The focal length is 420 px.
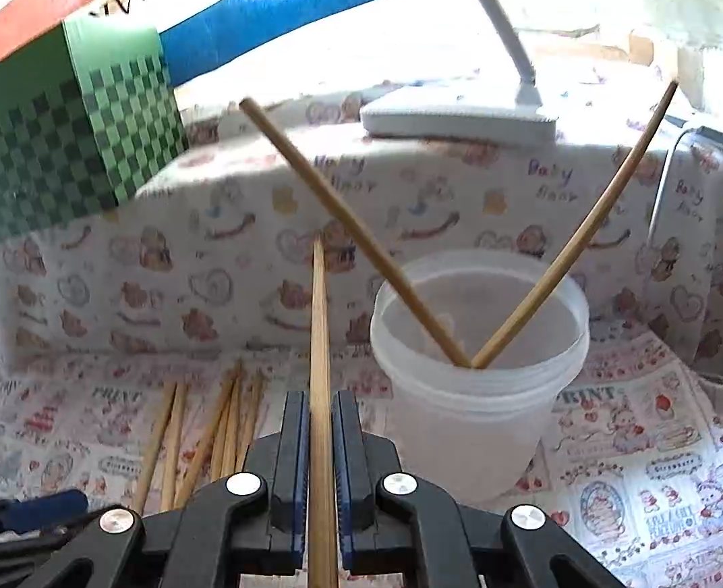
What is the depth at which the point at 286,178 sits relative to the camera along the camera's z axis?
9.66 inches

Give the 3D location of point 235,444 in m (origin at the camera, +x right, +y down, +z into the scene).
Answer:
(-0.079, 0.097, 0.245)

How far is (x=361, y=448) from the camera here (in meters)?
0.090

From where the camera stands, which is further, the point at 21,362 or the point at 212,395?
the point at 21,362

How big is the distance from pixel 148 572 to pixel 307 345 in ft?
0.866

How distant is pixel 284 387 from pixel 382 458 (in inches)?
8.23

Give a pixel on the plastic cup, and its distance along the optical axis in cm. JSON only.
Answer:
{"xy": [474, 406], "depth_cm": 14.3}

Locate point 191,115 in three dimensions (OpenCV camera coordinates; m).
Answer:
(-0.149, -0.161, 0.325)

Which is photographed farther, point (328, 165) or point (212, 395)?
point (212, 395)

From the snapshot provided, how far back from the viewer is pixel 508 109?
219 mm

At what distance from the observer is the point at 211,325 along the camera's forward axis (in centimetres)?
31.2

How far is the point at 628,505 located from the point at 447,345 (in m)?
0.145

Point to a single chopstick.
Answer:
(320, 380)

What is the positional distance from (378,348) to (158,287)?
0.674 ft

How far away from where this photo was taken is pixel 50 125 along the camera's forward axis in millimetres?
193

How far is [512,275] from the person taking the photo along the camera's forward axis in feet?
0.686

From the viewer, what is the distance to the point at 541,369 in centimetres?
13.9

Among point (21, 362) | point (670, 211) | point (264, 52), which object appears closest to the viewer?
point (670, 211)

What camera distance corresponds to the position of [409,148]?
0.786 ft
